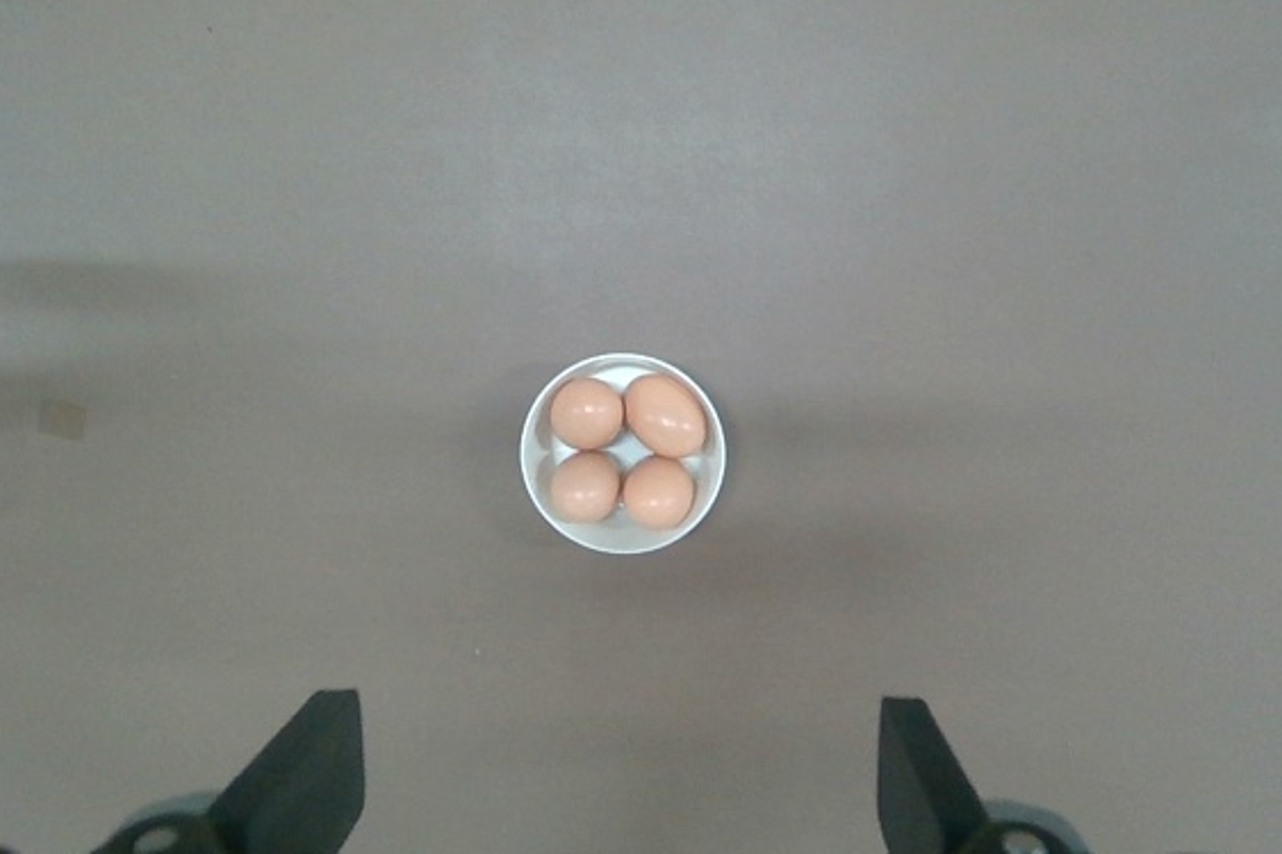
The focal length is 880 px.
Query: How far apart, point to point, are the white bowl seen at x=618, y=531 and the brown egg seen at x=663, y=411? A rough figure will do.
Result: 3 inches
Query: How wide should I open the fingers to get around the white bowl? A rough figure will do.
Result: 5 inches
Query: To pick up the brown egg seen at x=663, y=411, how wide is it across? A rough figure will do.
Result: 2 inches
